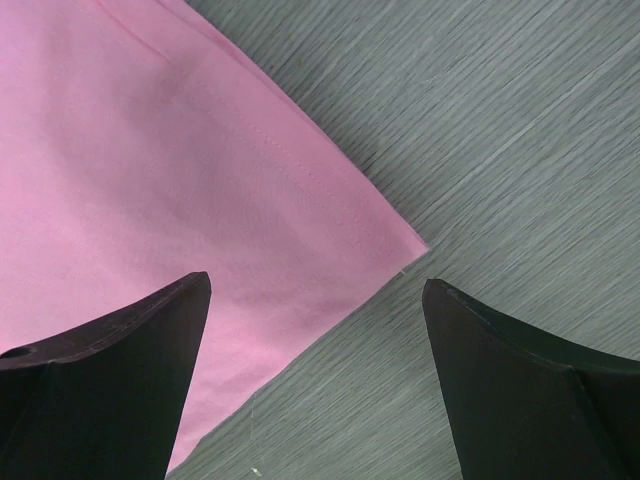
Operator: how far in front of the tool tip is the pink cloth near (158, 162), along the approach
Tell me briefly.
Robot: Around 3.9 cm to go.
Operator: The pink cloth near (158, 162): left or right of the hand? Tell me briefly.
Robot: Left.
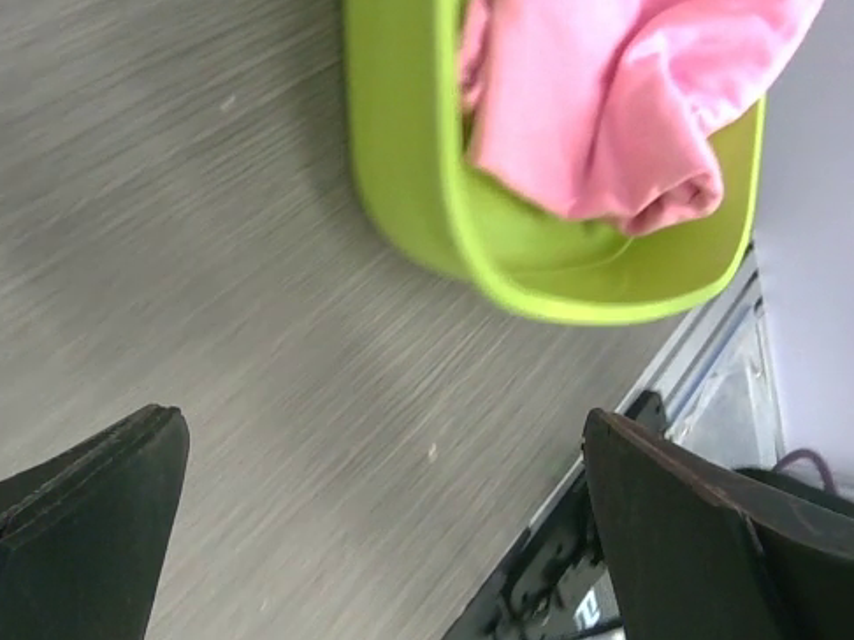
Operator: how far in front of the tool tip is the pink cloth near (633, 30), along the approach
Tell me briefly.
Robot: Around 30.0 cm to go.
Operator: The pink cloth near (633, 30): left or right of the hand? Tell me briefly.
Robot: Right.
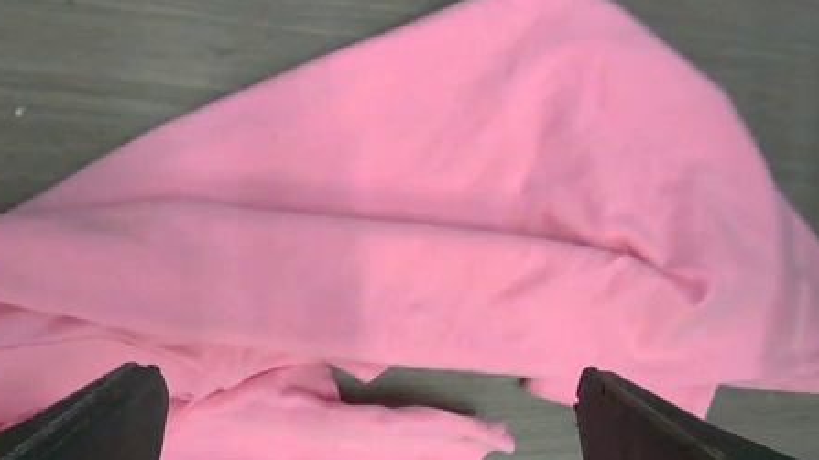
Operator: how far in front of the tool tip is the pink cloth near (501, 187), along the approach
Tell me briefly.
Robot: Around 15.6 cm to go.
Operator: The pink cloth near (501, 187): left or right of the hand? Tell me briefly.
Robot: Right.
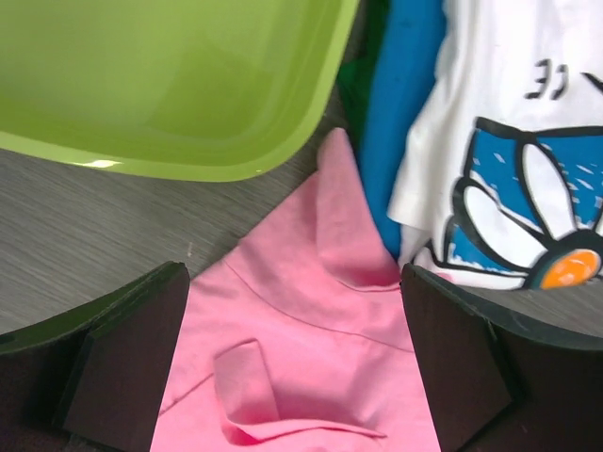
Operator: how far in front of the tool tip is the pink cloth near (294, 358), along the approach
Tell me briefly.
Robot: Around 2.7 cm to go.
